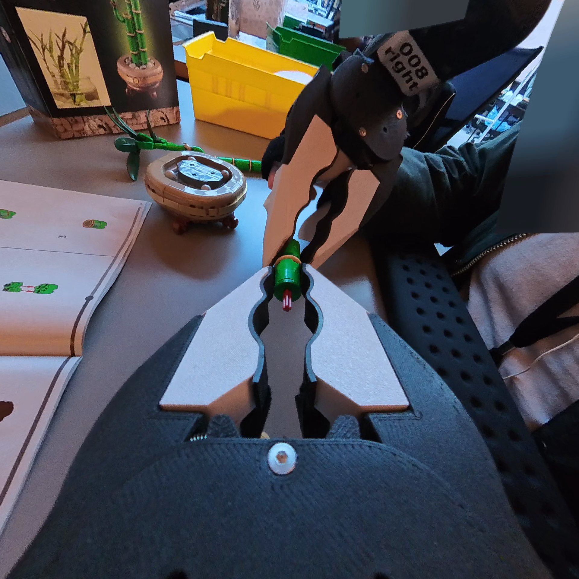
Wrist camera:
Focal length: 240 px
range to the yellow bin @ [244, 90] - 43 centimetres
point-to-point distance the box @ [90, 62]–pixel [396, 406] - 48 centimetres
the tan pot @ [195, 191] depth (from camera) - 23 centimetres
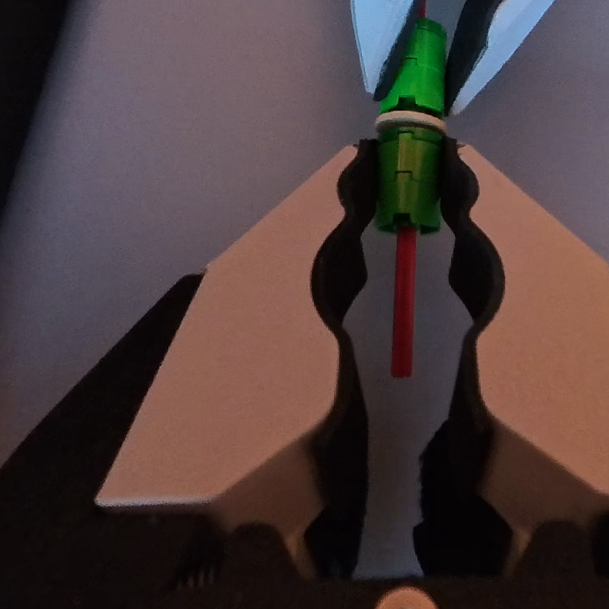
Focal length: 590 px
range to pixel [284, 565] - 6 centimetres
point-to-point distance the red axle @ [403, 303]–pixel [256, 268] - 5 centimetres
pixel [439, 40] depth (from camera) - 13 centimetres
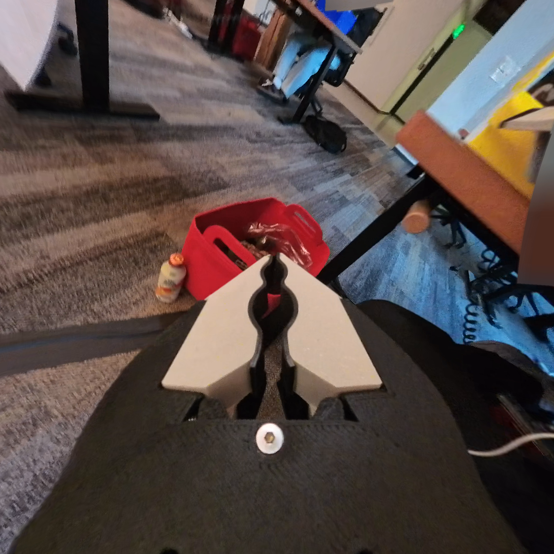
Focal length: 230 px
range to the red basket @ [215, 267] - 61 centimetres
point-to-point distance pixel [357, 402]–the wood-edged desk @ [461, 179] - 27 centimetres
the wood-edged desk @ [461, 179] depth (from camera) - 23 centimetres
